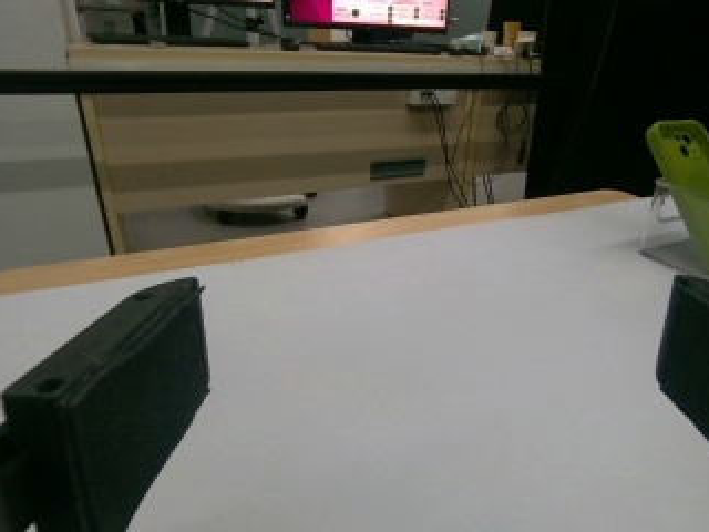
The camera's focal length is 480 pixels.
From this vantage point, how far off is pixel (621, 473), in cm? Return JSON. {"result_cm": 22.1}
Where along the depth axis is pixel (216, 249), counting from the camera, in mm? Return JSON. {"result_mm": 489}
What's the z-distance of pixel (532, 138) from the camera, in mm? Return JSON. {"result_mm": 1543}
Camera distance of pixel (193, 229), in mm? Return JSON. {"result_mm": 2047}
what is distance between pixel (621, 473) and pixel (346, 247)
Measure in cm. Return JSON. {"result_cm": 29.4}
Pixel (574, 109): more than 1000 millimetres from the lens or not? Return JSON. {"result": true}
